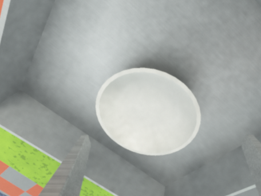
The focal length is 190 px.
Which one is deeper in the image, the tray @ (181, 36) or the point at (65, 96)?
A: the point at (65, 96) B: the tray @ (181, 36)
A
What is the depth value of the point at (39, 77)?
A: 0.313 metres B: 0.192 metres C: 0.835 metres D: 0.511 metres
B
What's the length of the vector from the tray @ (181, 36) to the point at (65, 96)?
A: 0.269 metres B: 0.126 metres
B
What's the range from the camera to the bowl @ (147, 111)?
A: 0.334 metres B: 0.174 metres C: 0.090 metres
B
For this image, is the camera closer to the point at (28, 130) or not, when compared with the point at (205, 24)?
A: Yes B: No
B
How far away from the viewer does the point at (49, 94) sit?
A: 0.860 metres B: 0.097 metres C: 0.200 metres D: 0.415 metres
C
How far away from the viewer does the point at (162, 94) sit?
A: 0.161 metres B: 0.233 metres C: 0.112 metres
A
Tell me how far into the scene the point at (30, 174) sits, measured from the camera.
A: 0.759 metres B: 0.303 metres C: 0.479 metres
B
